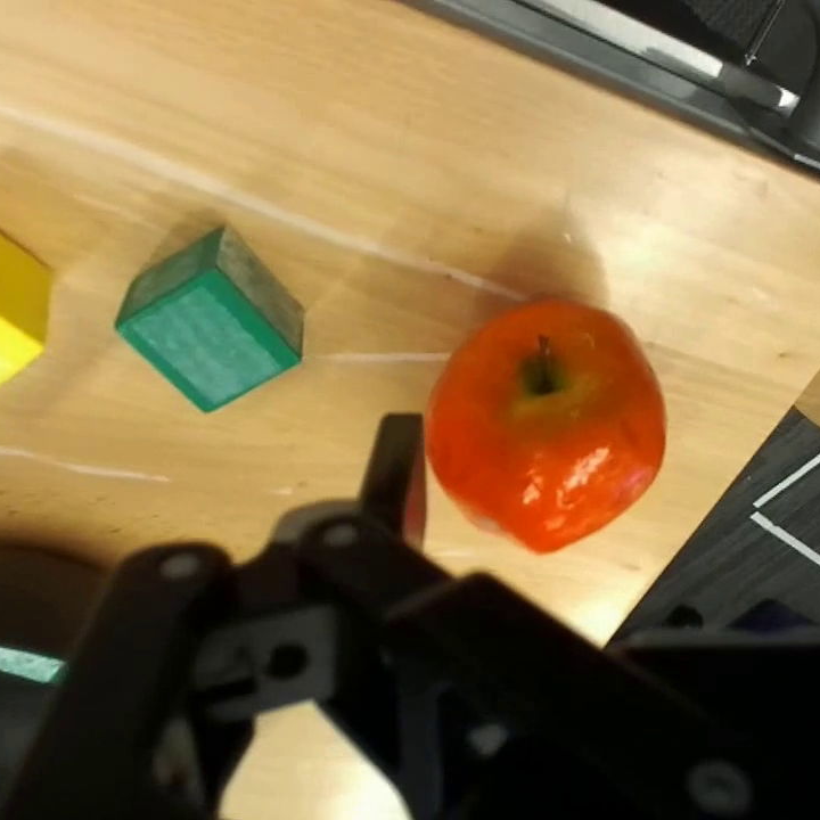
How far should the jaws open to grab the apple?
A: 0.053 m
B: 0.074 m
=> B
